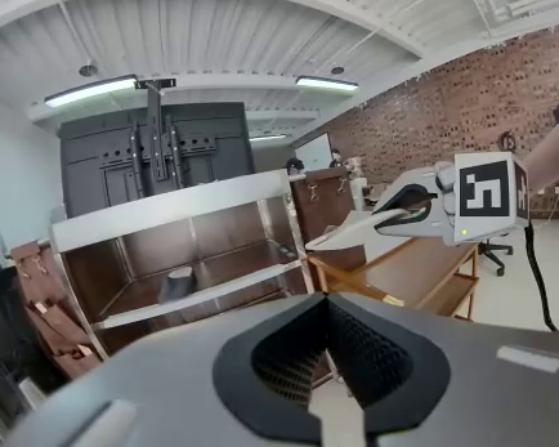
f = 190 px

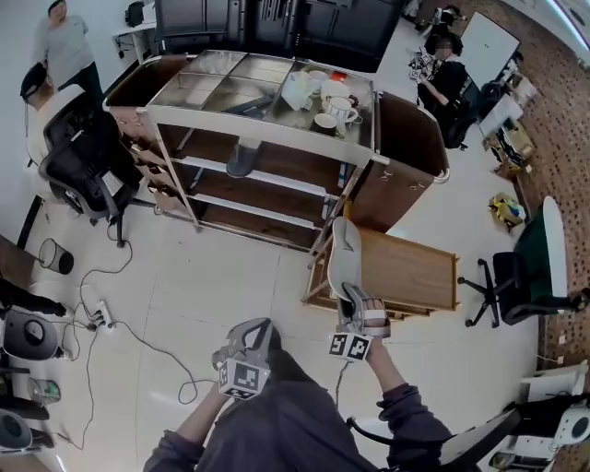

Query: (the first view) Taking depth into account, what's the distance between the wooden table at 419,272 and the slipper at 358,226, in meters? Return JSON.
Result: {"answer_m": 0.50}
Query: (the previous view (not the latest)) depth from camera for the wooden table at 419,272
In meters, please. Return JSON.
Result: {"answer_m": 0.55}
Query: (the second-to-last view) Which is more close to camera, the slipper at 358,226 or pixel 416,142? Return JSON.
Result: {"answer": "slipper at 358,226"}
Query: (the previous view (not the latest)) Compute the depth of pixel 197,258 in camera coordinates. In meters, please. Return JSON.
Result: {"answer_m": 0.95}
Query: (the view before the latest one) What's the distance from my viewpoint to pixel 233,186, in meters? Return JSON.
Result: {"answer_m": 0.55}
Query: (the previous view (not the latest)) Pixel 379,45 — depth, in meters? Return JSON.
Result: {"answer_m": 1.94}
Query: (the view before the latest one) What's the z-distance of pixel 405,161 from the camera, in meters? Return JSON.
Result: {"answer_m": 2.91}
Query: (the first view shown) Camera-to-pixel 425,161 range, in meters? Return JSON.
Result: {"answer_m": 2.54}
